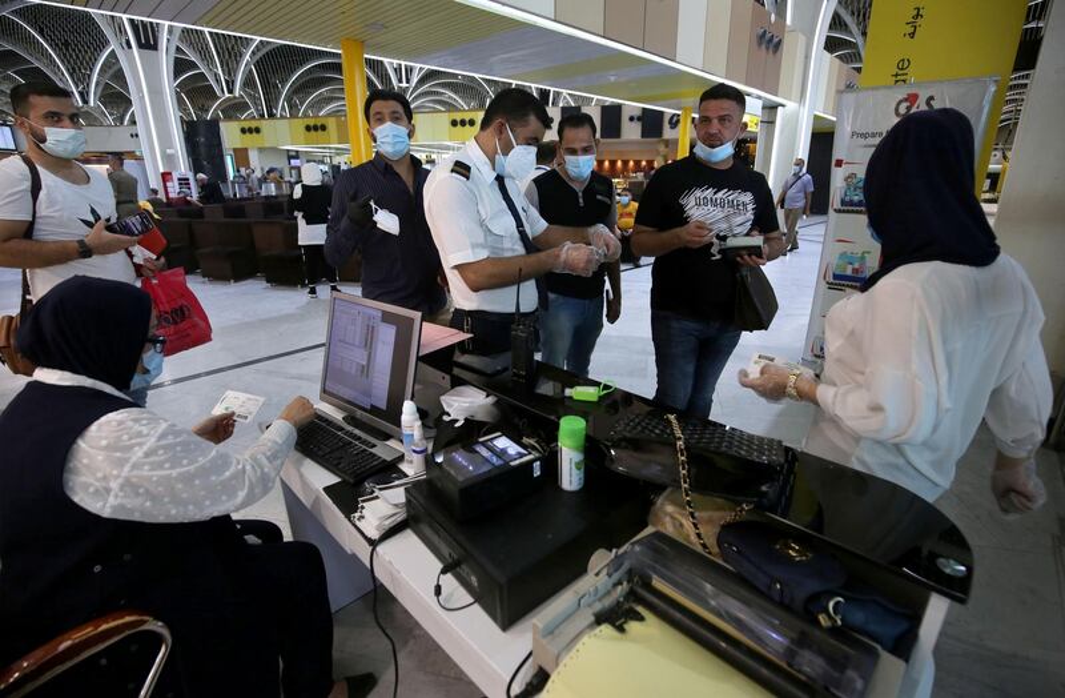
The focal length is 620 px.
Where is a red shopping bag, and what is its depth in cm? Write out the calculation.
Position in the image: (177, 311)
Opposite edges: (160, 272), (192, 347)
Apparent size = √((192 - 160)² + (347 - 272)²) = 82 px
Physical size ≈ 29.1 cm
Distance from the camera = focal length · physical size / apparent size = 620 · 29.1 / 82 = 220.0 cm
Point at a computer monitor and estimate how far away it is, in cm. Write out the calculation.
Position in the image: (370, 358)
Opposite edges: (365, 299), (377, 428)
Apparent size = √((377 - 365)² + (428 - 299)²) = 130 px
Physical size ≈ 30.9 cm
Distance from the camera = focal length · physical size / apparent size = 620 · 30.9 / 130 = 147.4 cm
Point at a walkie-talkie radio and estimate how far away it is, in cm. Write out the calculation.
Position in the image: (522, 343)
Opposite edges: (518, 269), (525, 384)
Apparent size = √((525 - 518)² + (384 - 269)²) = 115 px
Physical size ≈ 27.3 cm
Distance from the camera = focal length · physical size / apparent size = 620 · 27.3 / 115 = 147.2 cm
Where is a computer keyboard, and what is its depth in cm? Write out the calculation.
Position in the image: (340, 449)
Opposite edges: (298, 430), (384, 468)
Apparent size = √((384 - 298)² + (468 - 430)²) = 94 px
Physical size ≈ 21.9 cm
Distance from the camera = focal length · physical size / apparent size = 620 · 21.9 / 94 = 144.4 cm
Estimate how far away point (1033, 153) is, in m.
2.754
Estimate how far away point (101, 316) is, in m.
1.080
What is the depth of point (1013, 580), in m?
1.854
